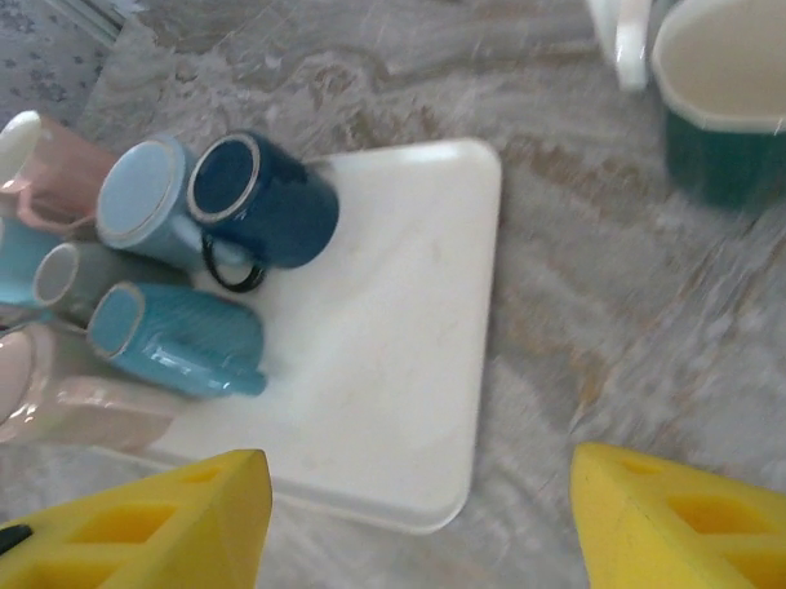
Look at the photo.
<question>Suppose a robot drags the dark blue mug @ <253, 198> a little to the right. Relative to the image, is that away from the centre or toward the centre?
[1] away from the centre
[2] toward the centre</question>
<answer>2</answer>
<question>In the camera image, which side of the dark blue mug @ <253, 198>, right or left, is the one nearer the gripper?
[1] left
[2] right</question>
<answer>2</answer>
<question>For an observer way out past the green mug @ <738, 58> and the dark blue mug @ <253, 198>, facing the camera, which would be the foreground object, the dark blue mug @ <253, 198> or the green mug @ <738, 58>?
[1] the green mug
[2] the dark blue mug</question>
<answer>2</answer>
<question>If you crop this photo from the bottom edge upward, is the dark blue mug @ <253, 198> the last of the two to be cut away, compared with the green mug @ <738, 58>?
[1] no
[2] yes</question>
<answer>1</answer>
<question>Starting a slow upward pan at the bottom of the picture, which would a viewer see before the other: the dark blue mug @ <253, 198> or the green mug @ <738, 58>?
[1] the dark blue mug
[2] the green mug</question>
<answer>1</answer>
